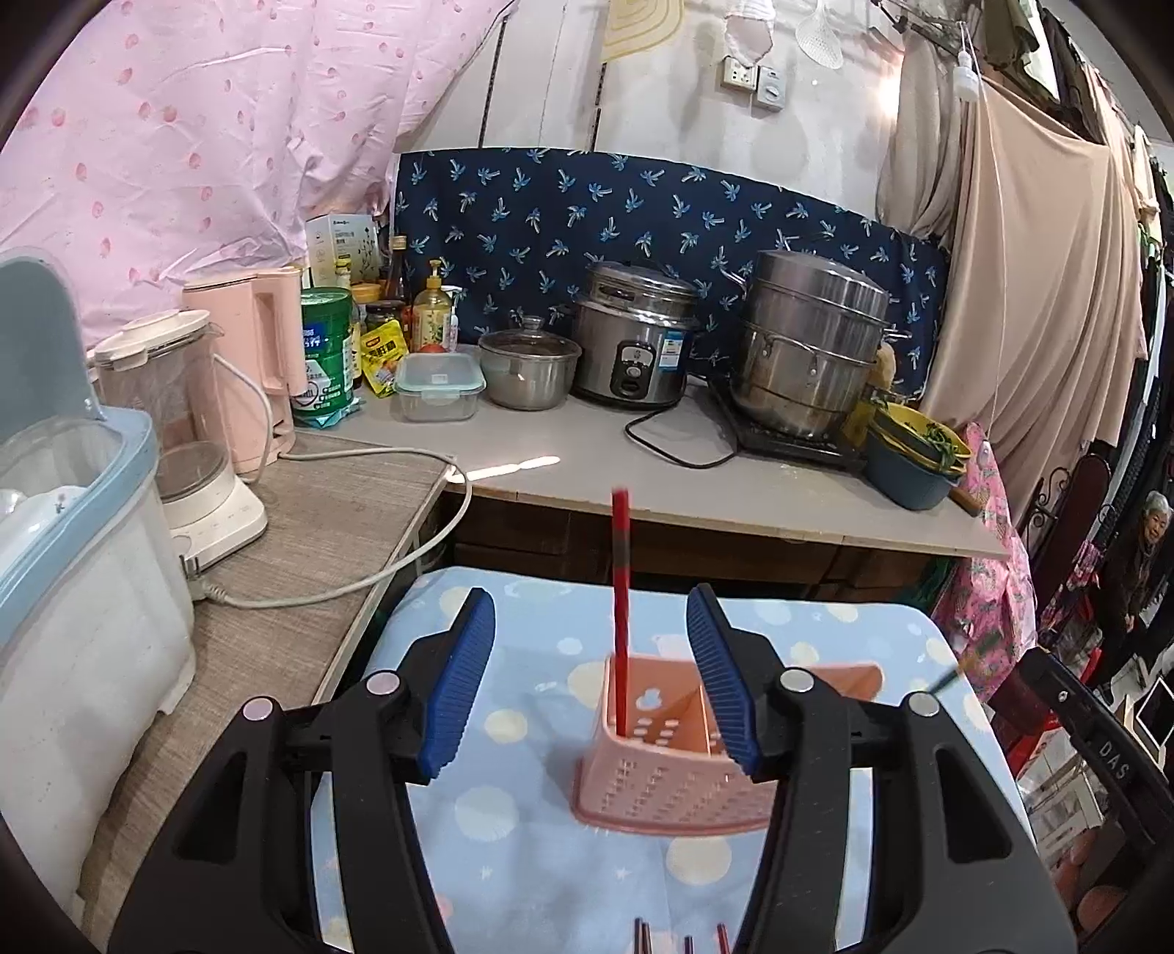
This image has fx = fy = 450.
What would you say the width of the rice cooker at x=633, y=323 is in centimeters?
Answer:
22.2
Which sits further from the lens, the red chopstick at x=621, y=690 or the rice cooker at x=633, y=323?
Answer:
rice cooker
